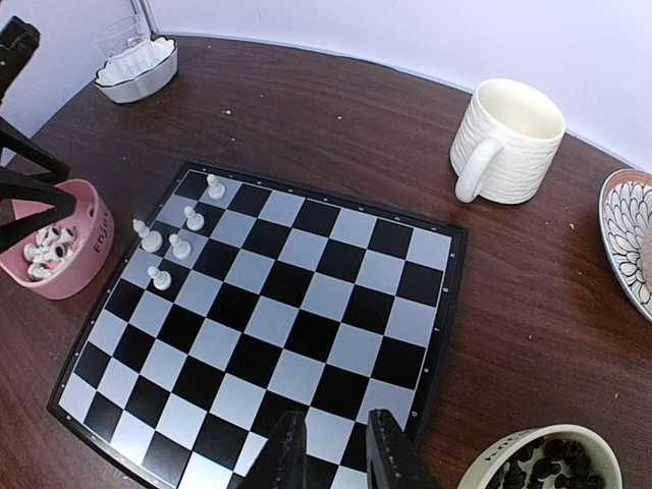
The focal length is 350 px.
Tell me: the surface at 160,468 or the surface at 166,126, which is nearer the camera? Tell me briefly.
The surface at 160,468, it seems.
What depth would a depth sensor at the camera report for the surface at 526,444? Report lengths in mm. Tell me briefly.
It's about 185 mm away.
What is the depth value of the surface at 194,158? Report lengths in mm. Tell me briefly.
Approximately 357 mm.
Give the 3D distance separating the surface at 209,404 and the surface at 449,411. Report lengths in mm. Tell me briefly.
I get 171 mm.
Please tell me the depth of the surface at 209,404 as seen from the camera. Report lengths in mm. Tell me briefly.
It's roughly 212 mm from the lens.
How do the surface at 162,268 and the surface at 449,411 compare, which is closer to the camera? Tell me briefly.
The nearer one is the surface at 449,411.
